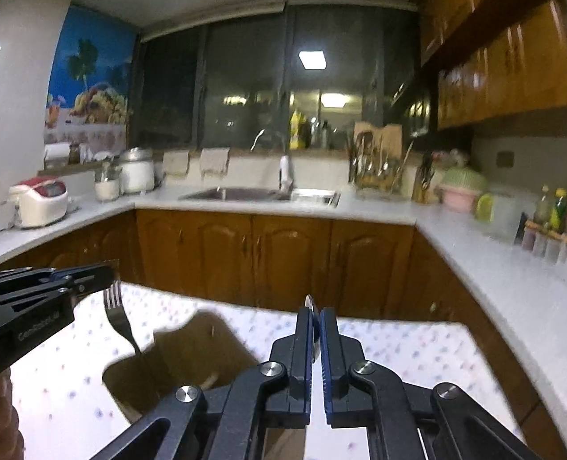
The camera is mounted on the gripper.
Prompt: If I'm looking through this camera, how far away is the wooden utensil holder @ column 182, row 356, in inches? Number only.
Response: 7.4

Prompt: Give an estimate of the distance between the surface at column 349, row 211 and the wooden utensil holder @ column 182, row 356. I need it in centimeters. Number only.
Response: 99.8

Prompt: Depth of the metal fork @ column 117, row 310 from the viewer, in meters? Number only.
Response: 0.176

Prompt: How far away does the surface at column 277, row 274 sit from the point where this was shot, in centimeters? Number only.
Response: 124.5

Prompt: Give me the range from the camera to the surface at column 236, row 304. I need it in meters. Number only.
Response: 1.345

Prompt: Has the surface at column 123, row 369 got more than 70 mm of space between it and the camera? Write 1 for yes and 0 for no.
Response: 1

